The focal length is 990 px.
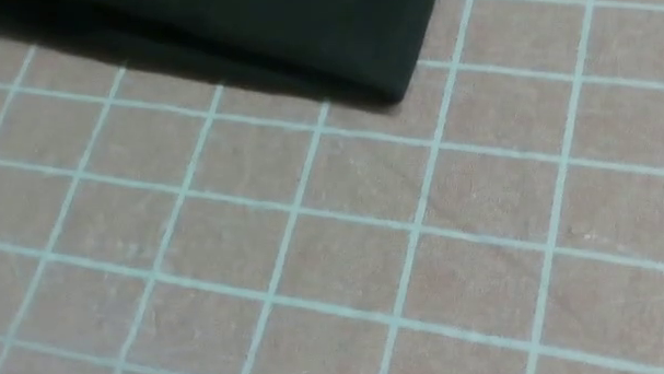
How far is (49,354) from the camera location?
1.206ft

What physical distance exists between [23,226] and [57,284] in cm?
3.4

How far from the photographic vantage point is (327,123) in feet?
1.35

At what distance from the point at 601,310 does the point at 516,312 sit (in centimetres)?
2.8

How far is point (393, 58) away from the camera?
0.41m

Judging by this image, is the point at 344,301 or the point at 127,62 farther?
the point at 127,62

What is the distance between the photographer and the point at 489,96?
412 mm

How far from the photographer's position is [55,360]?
36.6cm

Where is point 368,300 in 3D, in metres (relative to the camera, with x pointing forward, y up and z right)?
(0.369, -0.042, 0.013)

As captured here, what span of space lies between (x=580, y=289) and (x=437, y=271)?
5.0 centimetres

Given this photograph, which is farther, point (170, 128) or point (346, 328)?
point (170, 128)

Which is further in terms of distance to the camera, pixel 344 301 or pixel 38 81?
pixel 38 81

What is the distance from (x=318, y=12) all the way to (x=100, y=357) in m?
0.17

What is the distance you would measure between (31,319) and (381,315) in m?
0.14

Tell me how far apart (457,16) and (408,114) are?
0.05m

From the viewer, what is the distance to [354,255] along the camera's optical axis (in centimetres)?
37.9

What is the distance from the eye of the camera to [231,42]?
0.41 meters

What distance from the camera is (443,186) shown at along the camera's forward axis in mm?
392

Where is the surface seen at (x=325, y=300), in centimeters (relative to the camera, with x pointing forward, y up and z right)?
(37.0, -4.2, -0.2)

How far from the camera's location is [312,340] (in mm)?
362

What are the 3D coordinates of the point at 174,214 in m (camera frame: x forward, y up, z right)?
(0.397, -0.011, -0.063)
